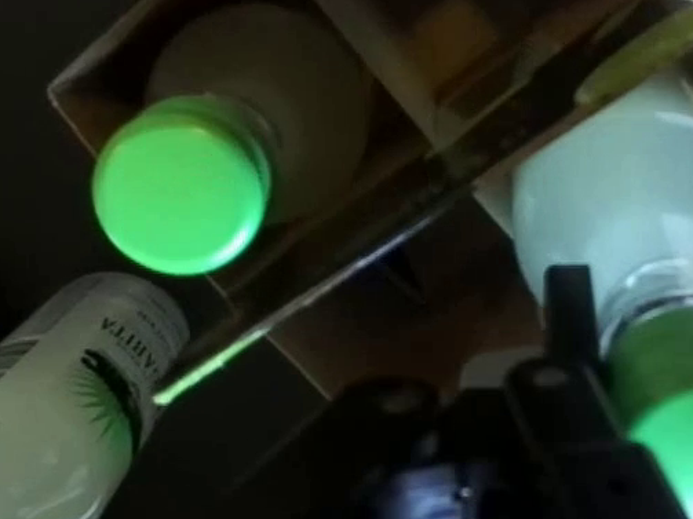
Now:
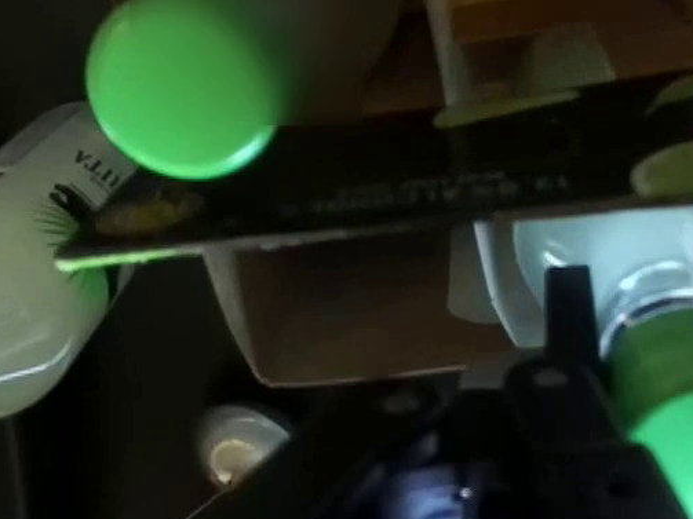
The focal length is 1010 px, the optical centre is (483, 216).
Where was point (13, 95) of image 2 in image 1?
[35, 268]
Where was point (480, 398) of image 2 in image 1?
on the gripper
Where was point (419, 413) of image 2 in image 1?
on the gripper
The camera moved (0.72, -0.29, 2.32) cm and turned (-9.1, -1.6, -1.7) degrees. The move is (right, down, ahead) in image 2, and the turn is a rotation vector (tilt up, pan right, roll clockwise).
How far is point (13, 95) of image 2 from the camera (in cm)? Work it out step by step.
Match in image 1: (35, 268)
Lens distortion: small
With the camera's turn undone = (35, 268) rotated by (9.1, 1.6, 1.7) degrees = (67, 95)
Parallax in x = 67 - 13 = 54 px
Pixels from centre = 67 - 483 = -416 px
Depth = (focal length · move right - pixels from centre · move ahead) / parallax = (1010 · 0.72 - (-416) · 2.32) / 54 = (727.2 - (-965.12)) / 54 = 1692.32 / 54 = 31.3 cm
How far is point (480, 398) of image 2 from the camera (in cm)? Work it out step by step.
Match in image 1: it moves with the camera, so can't triangulate
Estimated depth ≈ 13.2 cm
